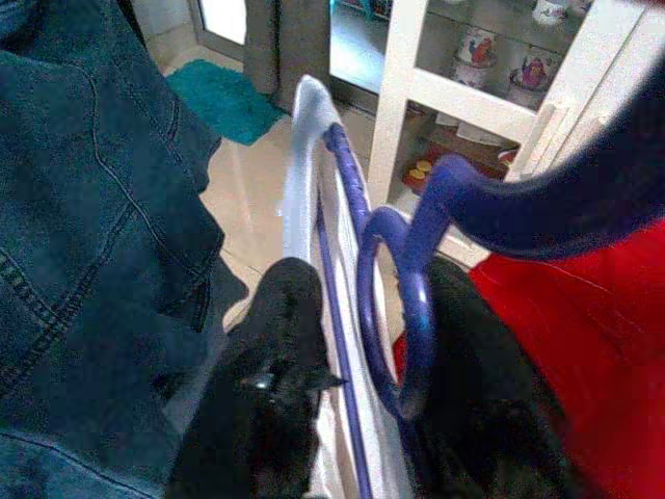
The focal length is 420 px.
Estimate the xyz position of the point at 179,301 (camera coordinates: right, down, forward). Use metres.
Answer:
(-0.132, 0.050, 0.361)

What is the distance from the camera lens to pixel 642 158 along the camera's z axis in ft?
0.171

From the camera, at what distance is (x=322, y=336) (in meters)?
0.073

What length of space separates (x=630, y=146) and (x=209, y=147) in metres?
0.385

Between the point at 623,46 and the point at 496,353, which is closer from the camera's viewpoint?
the point at 496,353

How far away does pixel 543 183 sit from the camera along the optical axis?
0.207 feet

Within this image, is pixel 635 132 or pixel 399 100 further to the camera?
pixel 399 100

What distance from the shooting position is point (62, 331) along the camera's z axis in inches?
9.36

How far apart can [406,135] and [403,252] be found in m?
0.944

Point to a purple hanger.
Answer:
[400,282]

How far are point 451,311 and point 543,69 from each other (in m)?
0.754

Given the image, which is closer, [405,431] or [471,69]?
[405,431]

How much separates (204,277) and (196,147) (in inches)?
4.59

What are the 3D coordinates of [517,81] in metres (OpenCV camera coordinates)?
(0.320, -0.279, 0.725)

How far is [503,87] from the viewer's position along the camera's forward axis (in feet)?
2.458

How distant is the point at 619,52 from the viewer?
1.871 feet

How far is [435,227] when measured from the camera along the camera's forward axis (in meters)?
0.061

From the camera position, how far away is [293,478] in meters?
0.063
